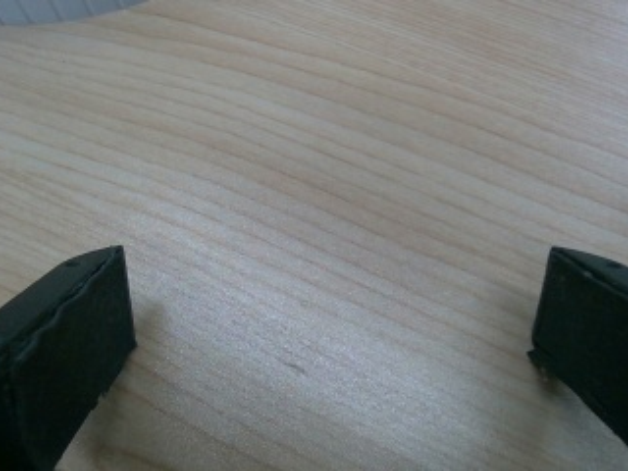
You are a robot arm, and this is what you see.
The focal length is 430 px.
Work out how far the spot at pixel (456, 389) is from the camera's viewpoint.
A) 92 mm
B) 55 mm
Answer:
A
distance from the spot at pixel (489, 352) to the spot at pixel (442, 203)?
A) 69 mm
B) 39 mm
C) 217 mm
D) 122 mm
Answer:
B
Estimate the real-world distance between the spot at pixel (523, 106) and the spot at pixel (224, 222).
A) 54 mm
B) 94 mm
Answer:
B
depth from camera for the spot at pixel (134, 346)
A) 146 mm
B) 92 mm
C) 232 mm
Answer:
B
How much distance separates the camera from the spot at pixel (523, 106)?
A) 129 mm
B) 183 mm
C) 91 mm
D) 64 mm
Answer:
A
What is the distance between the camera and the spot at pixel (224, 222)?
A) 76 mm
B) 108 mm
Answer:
B
